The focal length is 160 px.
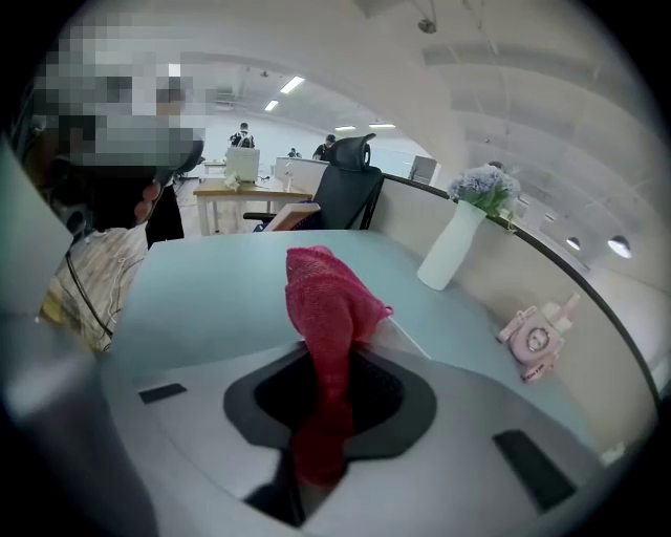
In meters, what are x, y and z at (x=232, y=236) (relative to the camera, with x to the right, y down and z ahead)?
(-0.281, -0.074, 0.371)

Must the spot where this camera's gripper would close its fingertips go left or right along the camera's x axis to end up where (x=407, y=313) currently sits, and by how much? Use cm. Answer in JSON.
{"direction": "right", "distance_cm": 14.7}

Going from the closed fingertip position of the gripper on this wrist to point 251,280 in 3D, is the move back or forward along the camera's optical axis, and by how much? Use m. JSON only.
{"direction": "forward", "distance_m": 0.160}

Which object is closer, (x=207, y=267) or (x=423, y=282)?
(x=207, y=267)

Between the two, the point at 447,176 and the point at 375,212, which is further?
the point at 447,176

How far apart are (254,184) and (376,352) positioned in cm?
133.6

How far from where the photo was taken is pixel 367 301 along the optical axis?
10.5 centimetres

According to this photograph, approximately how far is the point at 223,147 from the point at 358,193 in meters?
4.725

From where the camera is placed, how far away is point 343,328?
0.090m

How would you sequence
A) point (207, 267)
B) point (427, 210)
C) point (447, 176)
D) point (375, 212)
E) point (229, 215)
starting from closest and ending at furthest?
point (207, 267)
point (427, 210)
point (375, 212)
point (229, 215)
point (447, 176)

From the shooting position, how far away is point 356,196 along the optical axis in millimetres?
573

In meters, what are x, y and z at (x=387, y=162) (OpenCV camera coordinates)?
(1.599, -3.287, 4.423)

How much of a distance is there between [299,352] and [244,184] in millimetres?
1288

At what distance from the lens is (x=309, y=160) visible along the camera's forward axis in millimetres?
1056

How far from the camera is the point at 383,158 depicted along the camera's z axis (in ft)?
14.687

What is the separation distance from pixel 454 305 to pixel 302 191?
1.171 meters

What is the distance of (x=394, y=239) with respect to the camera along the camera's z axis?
2.104ft

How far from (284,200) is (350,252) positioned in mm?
801

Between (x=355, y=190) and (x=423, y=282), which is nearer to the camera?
(x=423, y=282)

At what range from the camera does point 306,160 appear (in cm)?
109.2

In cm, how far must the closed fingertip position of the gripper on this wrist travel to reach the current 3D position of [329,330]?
2.4

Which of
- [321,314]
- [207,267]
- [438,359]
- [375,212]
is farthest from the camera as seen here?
[375,212]

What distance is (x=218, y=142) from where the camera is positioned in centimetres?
282.4

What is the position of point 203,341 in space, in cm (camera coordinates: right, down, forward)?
(-17.2, 9.9, 15.4)

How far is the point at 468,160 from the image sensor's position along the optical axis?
11.341 ft

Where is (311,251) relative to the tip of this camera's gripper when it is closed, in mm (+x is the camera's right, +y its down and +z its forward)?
(-11, -62, 5)

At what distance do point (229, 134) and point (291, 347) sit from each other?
5.130m
